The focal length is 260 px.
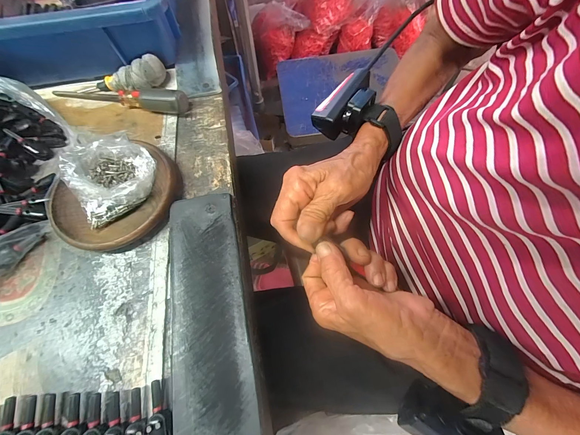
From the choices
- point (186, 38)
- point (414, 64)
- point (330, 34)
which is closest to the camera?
point (414, 64)

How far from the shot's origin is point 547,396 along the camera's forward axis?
16.6 cm

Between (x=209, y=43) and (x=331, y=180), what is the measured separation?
10.35 inches

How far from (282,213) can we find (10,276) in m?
0.253

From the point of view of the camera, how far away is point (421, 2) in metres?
1.017

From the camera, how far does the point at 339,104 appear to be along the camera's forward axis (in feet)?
0.848

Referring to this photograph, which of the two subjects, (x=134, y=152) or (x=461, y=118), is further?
(x=134, y=152)

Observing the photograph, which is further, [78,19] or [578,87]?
[78,19]

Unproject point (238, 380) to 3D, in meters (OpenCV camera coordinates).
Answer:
(-0.037, 0.118, 0.189)

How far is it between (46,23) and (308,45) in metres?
1.068

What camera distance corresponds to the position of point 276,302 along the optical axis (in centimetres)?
30.3

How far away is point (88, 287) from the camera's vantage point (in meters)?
0.232

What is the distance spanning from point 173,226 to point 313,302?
0.141 metres

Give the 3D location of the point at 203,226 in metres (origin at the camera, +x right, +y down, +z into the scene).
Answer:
(-0.078, 0.008, 0.239)

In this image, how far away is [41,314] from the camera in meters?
0.225

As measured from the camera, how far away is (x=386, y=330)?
16.8 centimetres

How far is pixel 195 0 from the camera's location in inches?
14.97

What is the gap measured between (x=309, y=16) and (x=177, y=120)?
3.505 feet

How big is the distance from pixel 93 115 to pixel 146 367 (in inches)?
11.33

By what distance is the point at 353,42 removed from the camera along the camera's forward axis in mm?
1111

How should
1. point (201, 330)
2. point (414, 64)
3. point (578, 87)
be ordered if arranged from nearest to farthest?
point (578, 87) → point (201, 330) → point (414, 64)

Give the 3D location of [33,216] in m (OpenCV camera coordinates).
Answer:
(-0.243, -0.001, 0.248)

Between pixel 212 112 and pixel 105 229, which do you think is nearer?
pixel 105 229
